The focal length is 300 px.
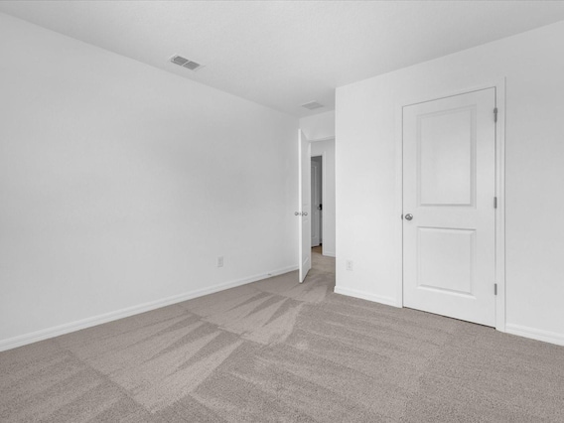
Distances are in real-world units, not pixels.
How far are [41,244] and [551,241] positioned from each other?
4.11 meters

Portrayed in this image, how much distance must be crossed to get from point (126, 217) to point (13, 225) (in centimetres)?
84

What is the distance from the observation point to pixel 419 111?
304cm

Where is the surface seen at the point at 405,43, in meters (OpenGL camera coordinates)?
(1.10, 1.49, -2.68)

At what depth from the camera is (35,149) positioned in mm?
2475

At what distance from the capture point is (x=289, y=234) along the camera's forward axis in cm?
497

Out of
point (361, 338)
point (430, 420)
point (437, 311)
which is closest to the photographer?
point (430, 420)

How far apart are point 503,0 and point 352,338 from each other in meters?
2.73

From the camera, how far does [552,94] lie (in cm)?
237

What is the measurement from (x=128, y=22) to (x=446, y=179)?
121 inches

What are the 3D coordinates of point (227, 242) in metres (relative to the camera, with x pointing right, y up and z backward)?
(-0.71, -0.41, -4.01)

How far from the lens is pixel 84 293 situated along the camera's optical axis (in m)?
2.73

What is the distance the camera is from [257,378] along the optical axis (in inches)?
74.7

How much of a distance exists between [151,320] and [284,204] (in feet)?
8.55

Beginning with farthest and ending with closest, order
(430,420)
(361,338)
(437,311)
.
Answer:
(437,311) → (361,338) → (430,420)

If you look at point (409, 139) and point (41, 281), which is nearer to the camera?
point (41, 281)

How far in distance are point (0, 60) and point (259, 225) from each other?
3104 mm

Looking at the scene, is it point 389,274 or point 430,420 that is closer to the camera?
point 430,420

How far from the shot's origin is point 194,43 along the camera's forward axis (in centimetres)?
272

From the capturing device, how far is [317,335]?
2535 millimetres

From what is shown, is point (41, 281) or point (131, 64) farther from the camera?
point (131, 64)

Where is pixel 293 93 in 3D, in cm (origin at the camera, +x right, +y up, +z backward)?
(15, 155, -400)

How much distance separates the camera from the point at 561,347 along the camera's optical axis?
2.30 meters
